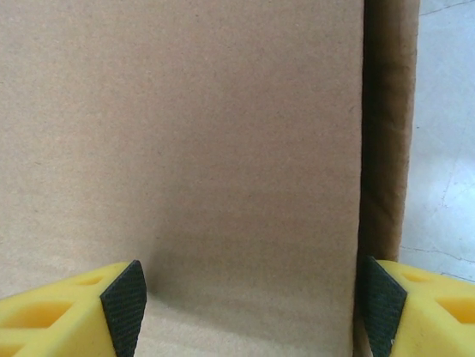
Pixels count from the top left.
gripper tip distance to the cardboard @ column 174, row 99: 2 inches.
